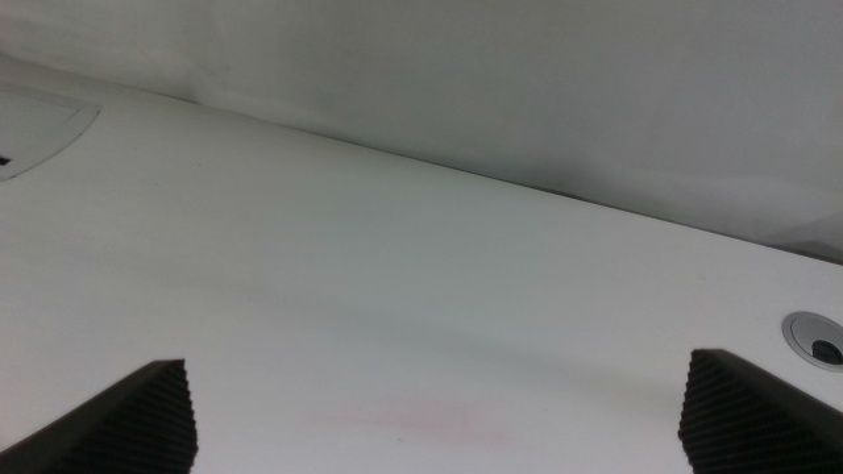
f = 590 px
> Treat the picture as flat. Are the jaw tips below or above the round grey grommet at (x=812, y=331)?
Below.
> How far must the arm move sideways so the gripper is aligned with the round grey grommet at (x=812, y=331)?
Right: 29 centimeters.
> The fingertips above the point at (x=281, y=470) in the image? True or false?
True.
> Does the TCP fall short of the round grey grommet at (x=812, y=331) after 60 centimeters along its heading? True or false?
False.
